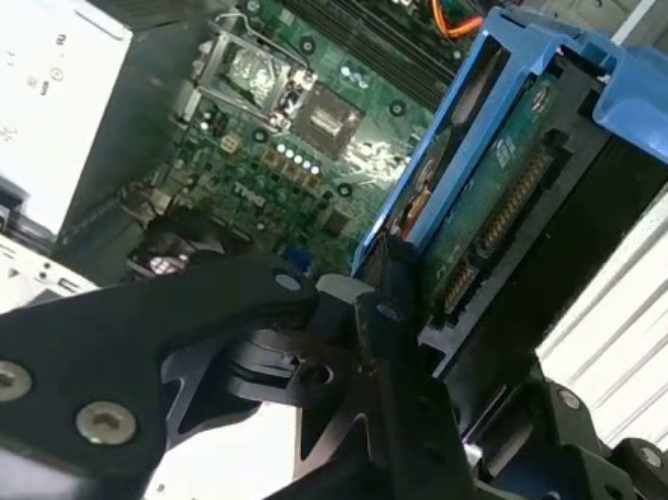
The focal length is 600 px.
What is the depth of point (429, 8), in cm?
37.8
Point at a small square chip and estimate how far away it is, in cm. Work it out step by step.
Pixel: (327, 123)
Opposite edges: (303, 106), (351, 136)
Size in pixels = √((351 − 303)² + (136 − 106)²) = 57 px
Physical size ≈ 4.0 cm
Distance from the camera = focal length × physical size / size in pixels = 600 × 4.0 / 57 = 42.1 cm
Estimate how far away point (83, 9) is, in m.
0.283
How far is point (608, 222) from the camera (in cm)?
11.3
